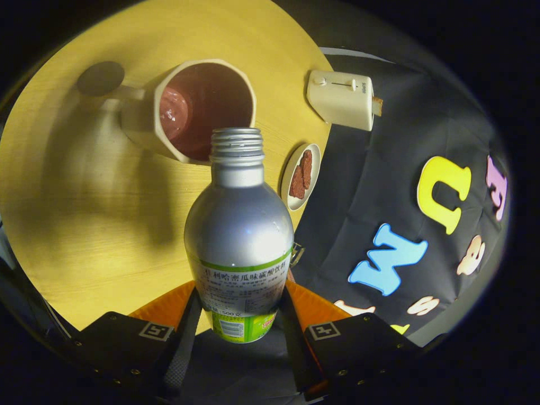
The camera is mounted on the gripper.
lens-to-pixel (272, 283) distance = 3.8 inches.
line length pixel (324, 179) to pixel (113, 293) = 30.3 inches.
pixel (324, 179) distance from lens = 28.3 inches.
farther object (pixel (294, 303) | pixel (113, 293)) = Pixel (113, 293).
